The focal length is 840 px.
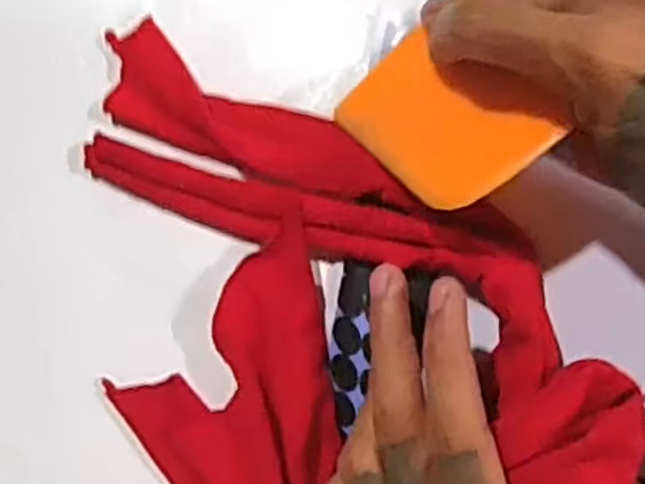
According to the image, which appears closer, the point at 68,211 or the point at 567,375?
the point at 567,375

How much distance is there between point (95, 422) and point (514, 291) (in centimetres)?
18.3

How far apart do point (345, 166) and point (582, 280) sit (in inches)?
4.04

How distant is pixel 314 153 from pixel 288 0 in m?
0.068

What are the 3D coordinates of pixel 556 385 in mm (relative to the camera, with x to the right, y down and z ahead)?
(82, 50, 286)

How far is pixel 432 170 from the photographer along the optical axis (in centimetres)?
29.7

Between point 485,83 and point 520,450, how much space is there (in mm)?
127

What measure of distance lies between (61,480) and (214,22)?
0.203m

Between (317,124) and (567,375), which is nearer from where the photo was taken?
(567,375)

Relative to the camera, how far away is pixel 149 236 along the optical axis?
0.352 metres

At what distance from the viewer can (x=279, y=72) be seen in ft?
1.158

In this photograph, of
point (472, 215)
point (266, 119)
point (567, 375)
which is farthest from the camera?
point (266, 119)

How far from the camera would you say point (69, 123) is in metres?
0.364

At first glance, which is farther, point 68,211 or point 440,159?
point 68,211

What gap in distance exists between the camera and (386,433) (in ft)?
0.950

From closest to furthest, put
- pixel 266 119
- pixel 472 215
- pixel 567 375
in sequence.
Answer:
pixel 567 375 → pixel 472 215 → pixel 266 119

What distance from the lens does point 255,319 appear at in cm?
32.6

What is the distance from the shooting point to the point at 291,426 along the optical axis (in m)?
0.317

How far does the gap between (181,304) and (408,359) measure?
0.344ft

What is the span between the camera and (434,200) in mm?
290

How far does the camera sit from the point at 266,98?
13.85 inches

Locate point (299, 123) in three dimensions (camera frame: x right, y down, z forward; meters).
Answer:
(-0.009, -0.048, 0.346)

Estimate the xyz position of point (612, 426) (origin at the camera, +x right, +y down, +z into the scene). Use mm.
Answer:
(96, 61, 268)
